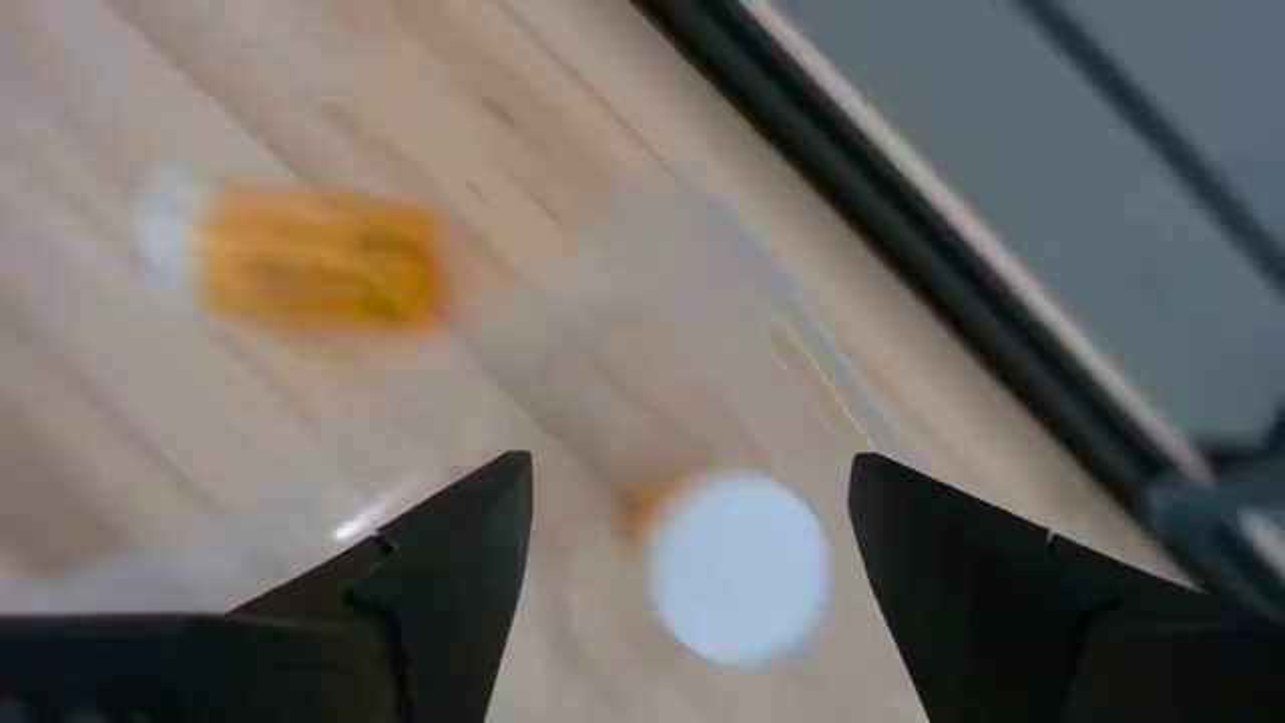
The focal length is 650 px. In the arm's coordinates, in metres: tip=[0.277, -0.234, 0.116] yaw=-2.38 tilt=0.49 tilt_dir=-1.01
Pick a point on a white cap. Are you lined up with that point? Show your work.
White cap: pixel (737, 551)
Going straight down, the gripper lands at: (632, 459)
Offset right in the image ≈ 0.020 m
Offset up in the image ≈ -0.020 m
Image right, in the arm's axes = (cos(yaw), sin(yaw)) = (cos(-2.38), sin(-2.38)) = (-0.724, -0.690)
Image up, in the arm's axes = (-sin(yaw), cos(yaw)) = (0.690, -0.724)
Move = offset right · image right + offset up · image up = 0.020 · (-0.724, -0.690) + (-0.020) · (0.690, -0.724) = (-0.028, 0.001) m
Goal = tip + move = (0.277, -0.234) + (-0.028, 0.001) = (0.249, -0.233) m
Length of the move = √((-0.028)² + 0.001²) = 0.028 m
Lined up (within 0.02 m)? 0.028 ≥ 0.02, so no
